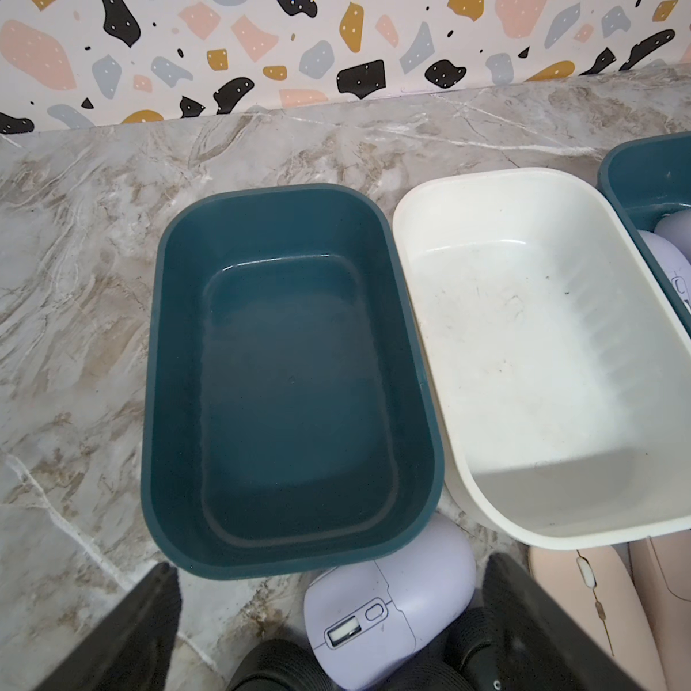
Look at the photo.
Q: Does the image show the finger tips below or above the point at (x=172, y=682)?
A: above
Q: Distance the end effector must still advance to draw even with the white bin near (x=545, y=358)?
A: 20.7 cm
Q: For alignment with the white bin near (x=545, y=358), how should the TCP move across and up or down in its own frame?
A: right by 17.2 cm and down by 4.7 cm
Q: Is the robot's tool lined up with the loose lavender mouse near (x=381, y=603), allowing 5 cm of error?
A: no
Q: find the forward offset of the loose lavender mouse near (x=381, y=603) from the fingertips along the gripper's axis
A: 6.8 cm
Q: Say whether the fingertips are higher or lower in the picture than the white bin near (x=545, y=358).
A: lower
